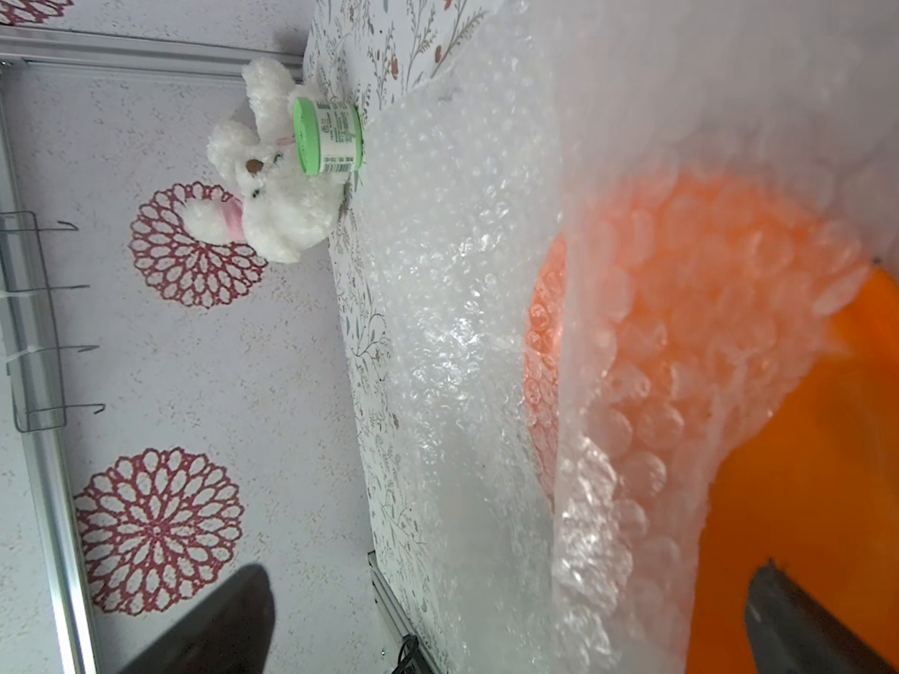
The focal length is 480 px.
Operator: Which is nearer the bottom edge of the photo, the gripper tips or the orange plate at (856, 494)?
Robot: The gripper tips are closer to the bottom edge than the orange plate at (856, 494).
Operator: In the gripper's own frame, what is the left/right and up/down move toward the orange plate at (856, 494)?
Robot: 7.9 centimeters to the right and 0.6 centimeters up, then it's aligned.
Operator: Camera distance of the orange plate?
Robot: Somewhere near 11.1 centimeters.
